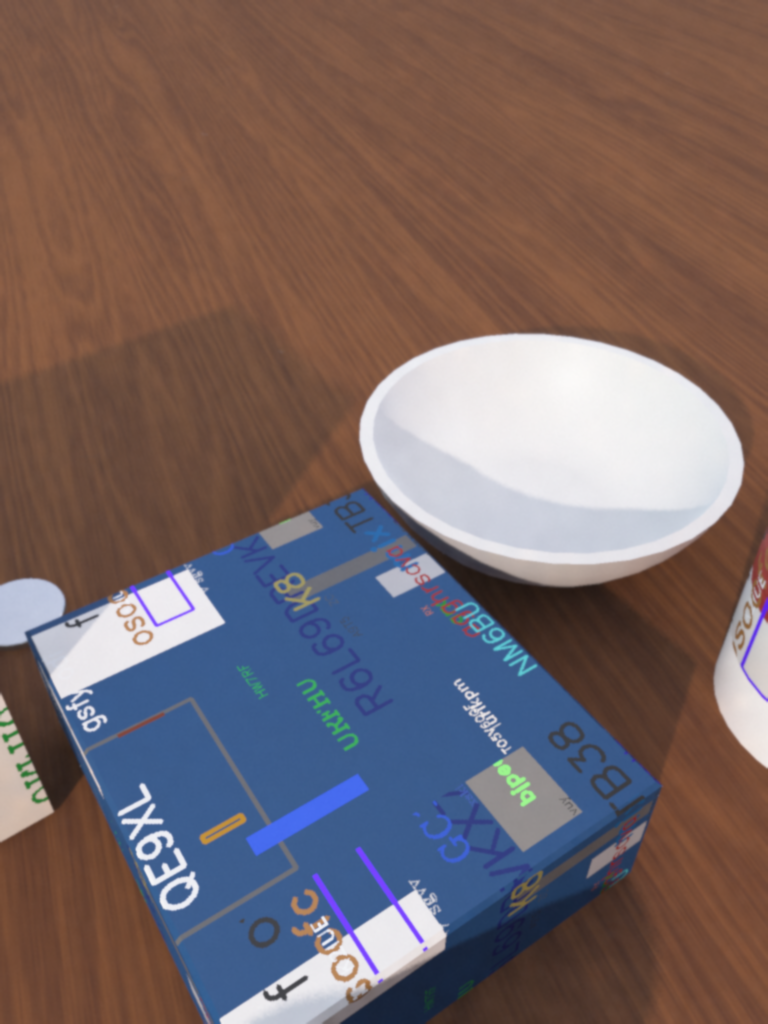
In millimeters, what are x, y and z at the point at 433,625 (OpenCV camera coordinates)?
(9, 20, 165)

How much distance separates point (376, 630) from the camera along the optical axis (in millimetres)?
164

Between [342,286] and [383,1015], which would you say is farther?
[342,286]

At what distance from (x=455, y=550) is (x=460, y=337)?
124 mm

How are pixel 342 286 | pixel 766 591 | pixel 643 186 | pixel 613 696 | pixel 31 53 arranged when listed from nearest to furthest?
pixel 766 591
pixel 613 696
pixel 342 286
pixel 643 186
pixel 31 53

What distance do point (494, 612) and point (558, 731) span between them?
0.196 ft

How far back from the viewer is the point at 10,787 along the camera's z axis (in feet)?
0.518

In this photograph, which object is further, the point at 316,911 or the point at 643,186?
the point at 643,186

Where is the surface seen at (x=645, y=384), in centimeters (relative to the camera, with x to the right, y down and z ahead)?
(6.7, -3.3, 23.5)

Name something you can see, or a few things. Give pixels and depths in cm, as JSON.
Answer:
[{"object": "bowl", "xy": [550, 457], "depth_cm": 24.2}]

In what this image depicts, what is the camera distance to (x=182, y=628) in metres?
0.164

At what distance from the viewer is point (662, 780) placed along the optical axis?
174mm

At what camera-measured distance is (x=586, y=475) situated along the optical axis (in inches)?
9.31

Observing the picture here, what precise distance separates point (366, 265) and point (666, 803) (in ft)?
0.738

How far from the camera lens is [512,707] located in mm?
152

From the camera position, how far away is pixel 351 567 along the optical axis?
17.6cm

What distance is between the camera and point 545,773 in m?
0.142

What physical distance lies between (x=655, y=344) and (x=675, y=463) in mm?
81
